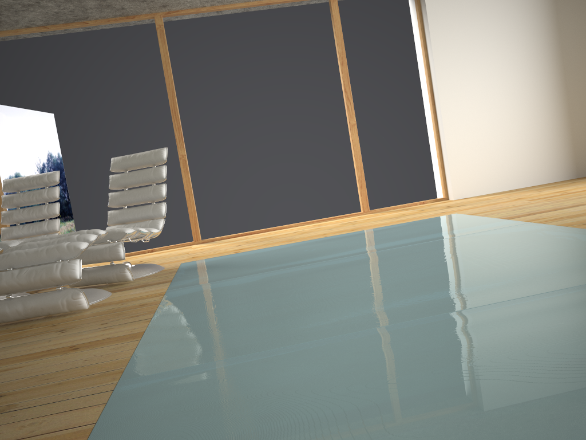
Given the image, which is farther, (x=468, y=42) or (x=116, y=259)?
(x=468, y=42)

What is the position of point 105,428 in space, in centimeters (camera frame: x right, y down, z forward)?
(-49, 58, 133)

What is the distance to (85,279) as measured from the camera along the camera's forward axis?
3.64 meters

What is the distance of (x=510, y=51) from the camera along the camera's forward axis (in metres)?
5.68

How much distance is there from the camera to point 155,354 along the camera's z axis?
1875 millimetres

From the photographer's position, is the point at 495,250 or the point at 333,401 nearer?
the point at 333,401

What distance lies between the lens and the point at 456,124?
5.62 metres

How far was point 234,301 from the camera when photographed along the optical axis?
99.1 inches

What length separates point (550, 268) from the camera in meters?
2.18

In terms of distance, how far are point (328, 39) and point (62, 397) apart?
187 inches

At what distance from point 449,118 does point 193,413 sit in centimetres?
496

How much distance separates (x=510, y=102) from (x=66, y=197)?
4918 millimetres

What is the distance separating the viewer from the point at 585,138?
19.2 feet

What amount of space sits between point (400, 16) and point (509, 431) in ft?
17.5

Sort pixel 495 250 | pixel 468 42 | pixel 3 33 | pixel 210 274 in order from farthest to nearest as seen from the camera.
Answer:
pixel 468 42 → pixel 3 33 → pixel 210 274 → pixel 495 250

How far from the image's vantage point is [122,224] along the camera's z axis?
415cm

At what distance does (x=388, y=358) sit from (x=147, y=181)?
3194 mm

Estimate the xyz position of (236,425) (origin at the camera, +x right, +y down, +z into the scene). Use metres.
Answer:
(-0.14, 0.53, 1.23)

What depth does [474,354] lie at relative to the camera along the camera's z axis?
141 centimetres

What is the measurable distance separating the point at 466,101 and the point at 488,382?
489 cm

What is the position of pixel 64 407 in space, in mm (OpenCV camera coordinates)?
(-683, 605, 1519)

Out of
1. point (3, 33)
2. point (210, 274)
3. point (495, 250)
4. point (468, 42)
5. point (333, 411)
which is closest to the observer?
point (333, 411)

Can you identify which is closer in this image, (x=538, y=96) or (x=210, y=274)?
(x=210, y=274)
